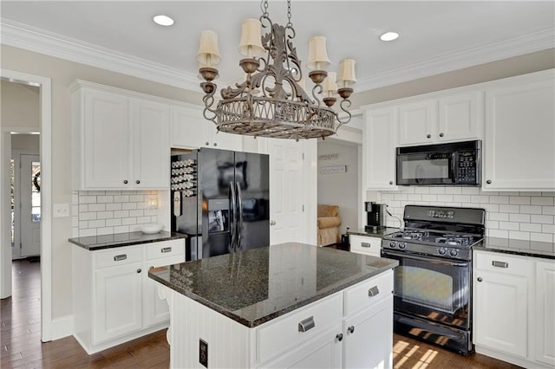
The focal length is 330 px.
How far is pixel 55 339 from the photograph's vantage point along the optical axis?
2928 millimetres

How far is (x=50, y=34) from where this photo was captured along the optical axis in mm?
2805

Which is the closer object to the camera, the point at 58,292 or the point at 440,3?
the point at 440,3

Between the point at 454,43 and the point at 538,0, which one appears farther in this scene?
the point at 454,43

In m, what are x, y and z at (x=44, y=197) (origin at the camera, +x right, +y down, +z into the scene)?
(-2.05, 0.12, 2.89)

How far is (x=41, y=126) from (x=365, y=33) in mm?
2937

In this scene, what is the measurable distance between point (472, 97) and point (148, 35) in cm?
288

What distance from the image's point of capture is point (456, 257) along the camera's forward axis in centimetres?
271

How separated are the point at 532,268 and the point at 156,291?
3.08m

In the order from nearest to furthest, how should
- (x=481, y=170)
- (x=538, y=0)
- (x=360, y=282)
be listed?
(x=360, y=282)
(x=538, y=0)
(x=481, y=170)

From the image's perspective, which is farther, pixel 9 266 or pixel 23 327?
pixel 9 266

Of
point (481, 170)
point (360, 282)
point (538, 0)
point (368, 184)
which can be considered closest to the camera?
point (360, 282)

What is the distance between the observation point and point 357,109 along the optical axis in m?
3.96

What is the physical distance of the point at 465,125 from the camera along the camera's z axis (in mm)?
2961

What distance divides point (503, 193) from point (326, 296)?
2.30 meters

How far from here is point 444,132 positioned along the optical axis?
3.07 meters

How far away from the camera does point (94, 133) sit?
290 cm

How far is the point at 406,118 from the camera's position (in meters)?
3.31

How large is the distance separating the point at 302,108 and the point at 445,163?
6.36 ft

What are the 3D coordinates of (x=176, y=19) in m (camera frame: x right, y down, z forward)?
(-0.79, -1.28, 2.56)

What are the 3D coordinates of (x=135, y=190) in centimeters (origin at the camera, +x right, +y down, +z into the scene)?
(-143, 6, 332)

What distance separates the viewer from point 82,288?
2.83 m

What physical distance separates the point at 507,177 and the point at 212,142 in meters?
2.91
